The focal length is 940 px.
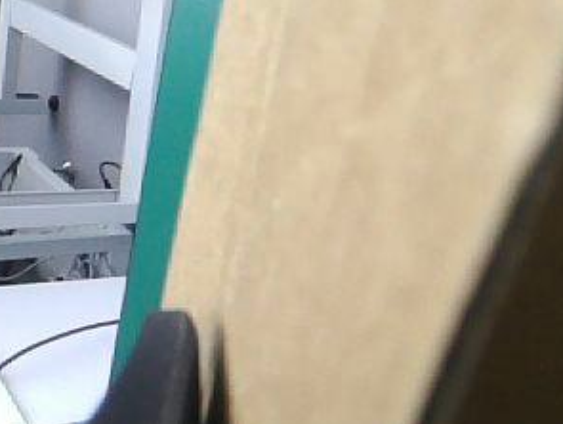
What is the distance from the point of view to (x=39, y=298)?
6.158 feet

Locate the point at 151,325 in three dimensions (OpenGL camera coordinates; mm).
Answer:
(-15, -13, -110)

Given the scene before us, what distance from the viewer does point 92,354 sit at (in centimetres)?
172.4

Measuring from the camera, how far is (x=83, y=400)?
156.1 centimetres

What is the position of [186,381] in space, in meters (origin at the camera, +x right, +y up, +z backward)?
(-0.010, -0.017, -0.097)

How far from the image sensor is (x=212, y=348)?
0.348ft

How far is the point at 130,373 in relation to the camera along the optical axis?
9.8 centimetres

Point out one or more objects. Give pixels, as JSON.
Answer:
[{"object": "board", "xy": [411, 100]}]

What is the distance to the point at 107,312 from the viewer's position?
190.9 centimetres

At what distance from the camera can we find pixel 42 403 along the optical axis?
1.519 meters

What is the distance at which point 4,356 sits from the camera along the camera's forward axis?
1.619m
